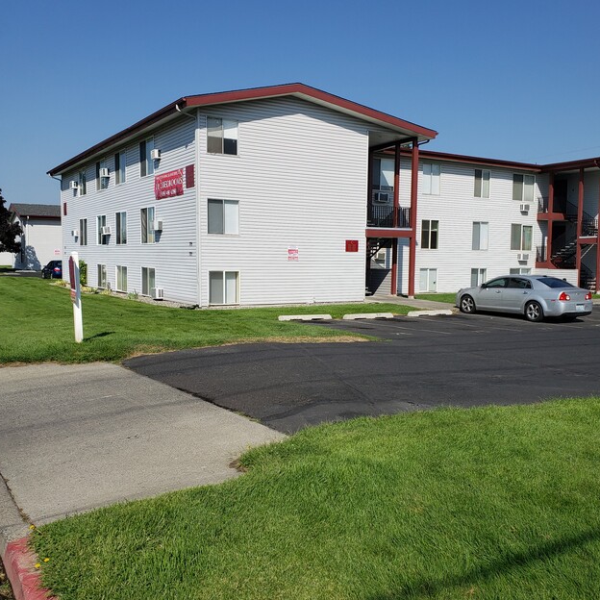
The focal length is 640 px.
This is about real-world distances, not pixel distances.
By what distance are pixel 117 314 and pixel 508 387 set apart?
13079 millimetres

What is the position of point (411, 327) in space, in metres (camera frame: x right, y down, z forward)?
(3.15, 0.78, 18.12)

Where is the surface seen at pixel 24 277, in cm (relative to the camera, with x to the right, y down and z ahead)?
(-1907, -157, 4442)

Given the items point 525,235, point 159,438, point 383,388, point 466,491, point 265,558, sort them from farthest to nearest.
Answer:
point 525,235 → point 383,388 → point 159,438 → point 466,491 → point 265,558

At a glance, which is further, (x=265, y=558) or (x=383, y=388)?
(x=383, y=388)

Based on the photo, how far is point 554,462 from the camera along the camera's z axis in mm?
5233

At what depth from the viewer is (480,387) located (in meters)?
9.01

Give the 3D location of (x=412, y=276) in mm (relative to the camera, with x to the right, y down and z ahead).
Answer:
(5045, -1052, 28521)

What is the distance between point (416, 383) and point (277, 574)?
5913 mm

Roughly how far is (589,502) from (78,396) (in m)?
6.36

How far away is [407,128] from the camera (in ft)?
87.1

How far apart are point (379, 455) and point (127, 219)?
2602 cm

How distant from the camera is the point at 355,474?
196 inches

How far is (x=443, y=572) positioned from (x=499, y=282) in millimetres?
20064

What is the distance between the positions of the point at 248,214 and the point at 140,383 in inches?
590

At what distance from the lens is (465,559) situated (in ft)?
12.1

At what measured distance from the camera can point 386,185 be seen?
31.3 m

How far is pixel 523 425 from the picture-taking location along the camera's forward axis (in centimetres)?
634

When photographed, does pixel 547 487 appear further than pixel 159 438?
No

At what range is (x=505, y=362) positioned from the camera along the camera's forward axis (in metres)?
11.5

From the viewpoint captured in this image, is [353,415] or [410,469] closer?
[410,469]

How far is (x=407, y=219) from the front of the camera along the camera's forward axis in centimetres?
3020

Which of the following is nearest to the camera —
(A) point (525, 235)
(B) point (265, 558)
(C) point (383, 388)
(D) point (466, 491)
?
(B) point (265, 558)
